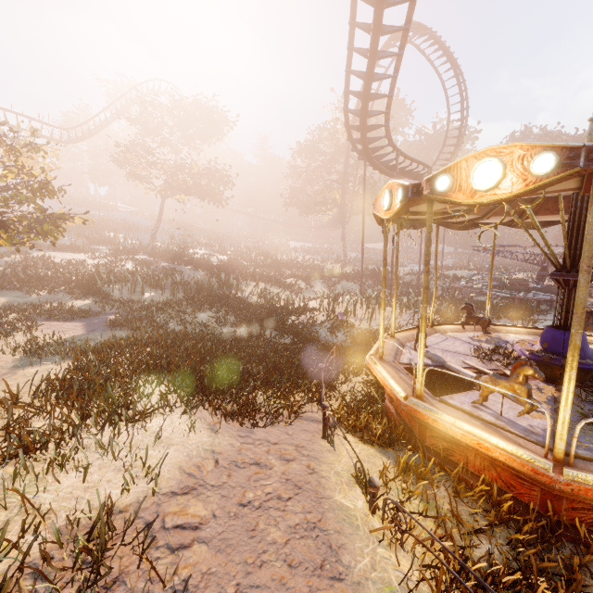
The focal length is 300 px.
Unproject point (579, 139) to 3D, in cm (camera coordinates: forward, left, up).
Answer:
(5897, -5630, 3124)

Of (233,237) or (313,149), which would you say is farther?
(233,237)

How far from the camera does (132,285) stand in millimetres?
16219

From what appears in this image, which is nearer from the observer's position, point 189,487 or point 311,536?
point 311,536

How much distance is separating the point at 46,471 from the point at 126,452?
85cm

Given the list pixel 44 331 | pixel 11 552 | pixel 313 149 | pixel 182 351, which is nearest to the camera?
pixel 11 552

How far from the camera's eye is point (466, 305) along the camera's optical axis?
905cm

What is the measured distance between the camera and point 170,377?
6348 millimetres

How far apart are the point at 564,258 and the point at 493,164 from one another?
4049 millimetres

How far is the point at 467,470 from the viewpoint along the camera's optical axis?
4.77 meters

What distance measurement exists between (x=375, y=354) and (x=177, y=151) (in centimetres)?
3397

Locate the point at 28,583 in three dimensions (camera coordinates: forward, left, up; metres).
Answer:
(2.54, 2.30, -2.46)

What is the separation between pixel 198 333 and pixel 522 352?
30.6ft

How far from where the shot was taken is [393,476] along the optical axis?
4.79m

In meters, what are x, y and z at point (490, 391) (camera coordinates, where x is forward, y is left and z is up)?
(4.82, -3.15, -1.54)

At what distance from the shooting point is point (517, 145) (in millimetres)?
3420

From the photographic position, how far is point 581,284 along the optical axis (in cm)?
329

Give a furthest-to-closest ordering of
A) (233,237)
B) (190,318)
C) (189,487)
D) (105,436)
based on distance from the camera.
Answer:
(233,237) → (190,318) → (105,436) → (189,487)

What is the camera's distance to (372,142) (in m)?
16.0

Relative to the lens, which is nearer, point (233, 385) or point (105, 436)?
point (105, 436)

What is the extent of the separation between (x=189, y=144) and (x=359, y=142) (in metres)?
20.0

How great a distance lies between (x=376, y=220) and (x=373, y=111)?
10.5 m

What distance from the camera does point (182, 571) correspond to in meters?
2.80
